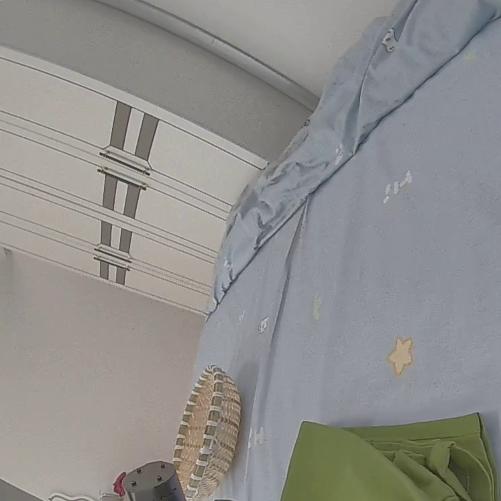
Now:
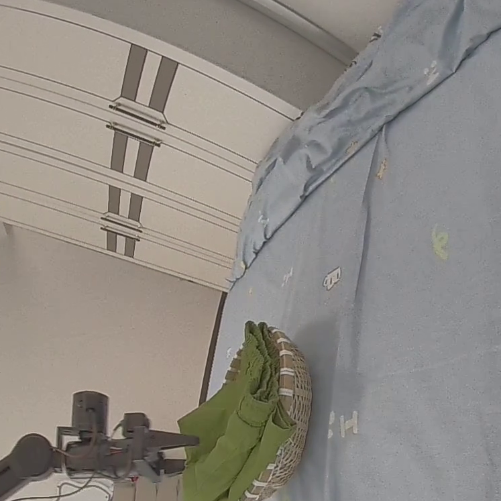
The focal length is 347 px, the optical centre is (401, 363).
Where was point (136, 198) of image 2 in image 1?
[125, 232]
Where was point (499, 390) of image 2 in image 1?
[325, 416]
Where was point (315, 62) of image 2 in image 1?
[285, 111]
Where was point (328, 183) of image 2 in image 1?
[273, 240]
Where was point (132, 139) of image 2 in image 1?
[121, 182]
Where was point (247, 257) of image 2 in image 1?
[218, 294]
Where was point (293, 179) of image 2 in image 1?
[249, 233]
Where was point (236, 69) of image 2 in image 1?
[209, 125]
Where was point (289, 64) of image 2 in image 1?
[259, 116]
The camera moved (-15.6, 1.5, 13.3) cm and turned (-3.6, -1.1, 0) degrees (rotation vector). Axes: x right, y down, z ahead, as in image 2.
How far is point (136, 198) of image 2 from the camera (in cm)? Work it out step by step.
In image 1: (125, 232)
Lens distortion: too large to triangulate
Estimated depth ≈ 135.7 cm
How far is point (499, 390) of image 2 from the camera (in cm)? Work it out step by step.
In image 1: (325, 416)
Lens distortion: small
Without the rotation = (325, 416) rotated by (3.6, 1.1, 0) degrees = (333, 394)
Disparity in x = 333 − 499 = -166 px
Pixels from centre = 333 − 401 = -68 px
Depth = (focal length × move right − pixels from centre × move ahead) ÷ disparity = (347 × (-15.6) − (-68) × 13.3) ÷ (-166) = (-5413.2 − (-904.4)) ÷ (-166) = -4508.8 ÷ (-166) = 27.2 cm
